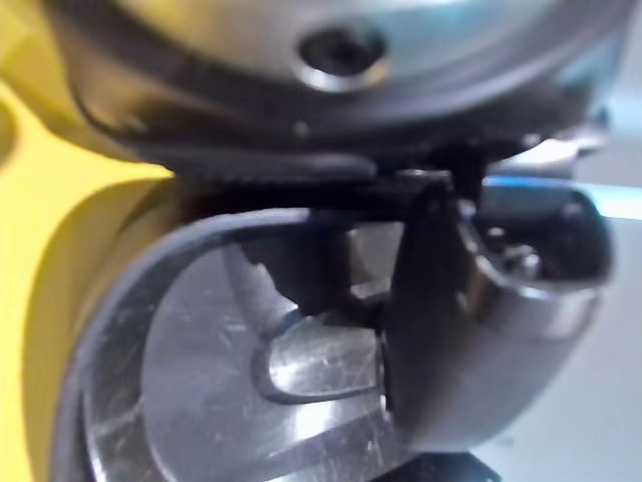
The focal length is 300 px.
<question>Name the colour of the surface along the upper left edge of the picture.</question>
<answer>yellow</answer>
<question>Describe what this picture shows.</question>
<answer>A blurry close-up shows a glossy black, hollow, curved part beneath a rounded black and silvery part, with a yellow surface on the left and a pale grey-blue area on the right.</answer>
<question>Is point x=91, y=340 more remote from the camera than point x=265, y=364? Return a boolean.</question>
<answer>False</answer>
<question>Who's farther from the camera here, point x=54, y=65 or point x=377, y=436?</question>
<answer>point x=377, y=436</answer>
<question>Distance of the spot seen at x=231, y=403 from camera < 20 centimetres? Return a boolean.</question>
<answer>True</answer>
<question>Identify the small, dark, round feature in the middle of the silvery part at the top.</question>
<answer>a round hole</answer>
